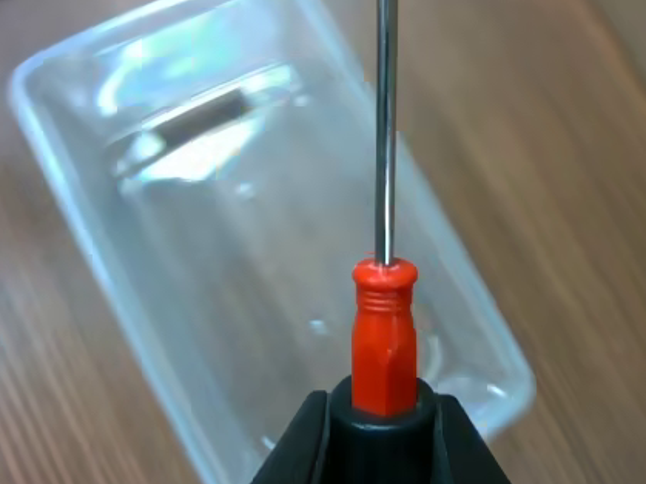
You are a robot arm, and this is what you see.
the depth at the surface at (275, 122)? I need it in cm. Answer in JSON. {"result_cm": 40.0}
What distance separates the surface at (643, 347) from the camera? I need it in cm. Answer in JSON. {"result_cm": 37.9}
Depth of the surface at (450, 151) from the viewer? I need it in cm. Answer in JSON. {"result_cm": 40.2}
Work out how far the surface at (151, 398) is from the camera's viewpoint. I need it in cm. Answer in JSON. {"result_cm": 36.6}
